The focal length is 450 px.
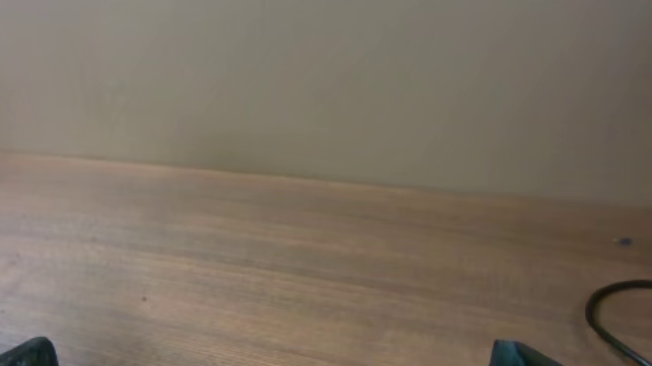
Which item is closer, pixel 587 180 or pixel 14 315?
pixel 14 315

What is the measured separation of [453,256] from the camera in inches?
18.85

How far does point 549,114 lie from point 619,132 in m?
0.08

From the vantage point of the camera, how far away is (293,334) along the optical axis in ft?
1.20

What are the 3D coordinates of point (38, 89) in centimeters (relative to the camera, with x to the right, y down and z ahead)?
(-46.5, -15.2, 68.8)

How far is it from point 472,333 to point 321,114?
34.8 cm

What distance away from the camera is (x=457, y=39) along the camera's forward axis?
0.55 meters

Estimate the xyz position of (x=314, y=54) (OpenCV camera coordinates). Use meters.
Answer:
(-0.016, -0.165, 0.588)

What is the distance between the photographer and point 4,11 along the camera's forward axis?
0.64 m

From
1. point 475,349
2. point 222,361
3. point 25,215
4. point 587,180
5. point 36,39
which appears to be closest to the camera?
point 222,361

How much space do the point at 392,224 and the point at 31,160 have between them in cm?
60.3

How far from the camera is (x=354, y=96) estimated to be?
1.970ft

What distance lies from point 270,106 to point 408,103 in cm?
18.5

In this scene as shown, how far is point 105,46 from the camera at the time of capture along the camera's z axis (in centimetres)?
63.6

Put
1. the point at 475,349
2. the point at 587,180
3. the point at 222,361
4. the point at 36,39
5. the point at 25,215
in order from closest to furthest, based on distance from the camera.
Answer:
the point at 222,361 → the point at 475,349 → the point at 25,215 → the point at 587,180 → the point at 36,39

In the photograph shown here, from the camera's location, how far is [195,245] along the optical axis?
48.4cm

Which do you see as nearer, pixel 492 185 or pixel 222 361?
pixel 222 361

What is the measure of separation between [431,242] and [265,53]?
32.1cm

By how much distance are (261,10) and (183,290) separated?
0.36 meters

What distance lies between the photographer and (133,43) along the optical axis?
2.060 ft

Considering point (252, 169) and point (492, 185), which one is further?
point (252, 169)

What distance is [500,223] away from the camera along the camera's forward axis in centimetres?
54.8

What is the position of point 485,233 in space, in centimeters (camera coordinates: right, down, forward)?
(17.8, 5.7, 52.7)
